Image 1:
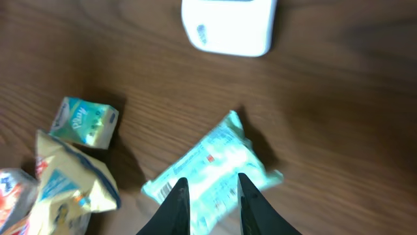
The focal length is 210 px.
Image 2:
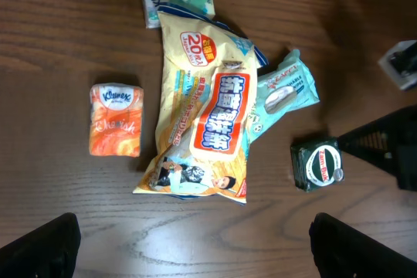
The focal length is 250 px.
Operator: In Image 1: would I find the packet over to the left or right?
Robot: left
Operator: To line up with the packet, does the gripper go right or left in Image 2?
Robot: left
